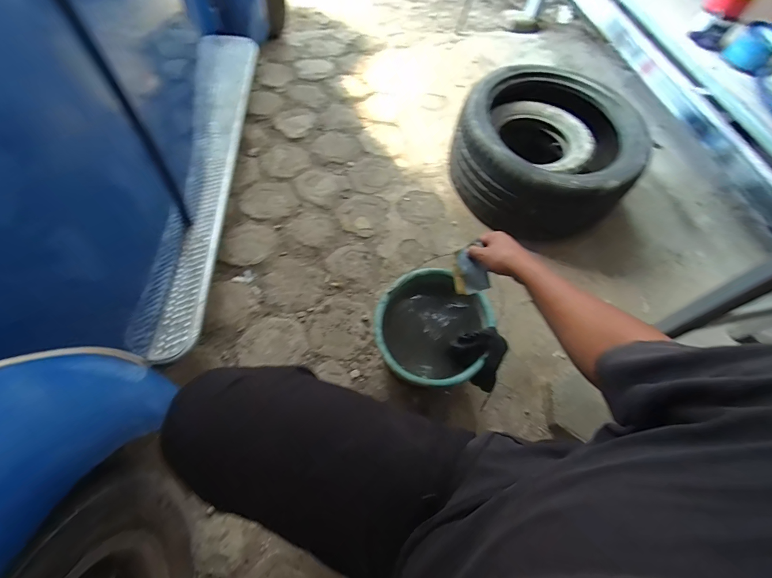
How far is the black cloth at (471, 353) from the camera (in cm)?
82.8
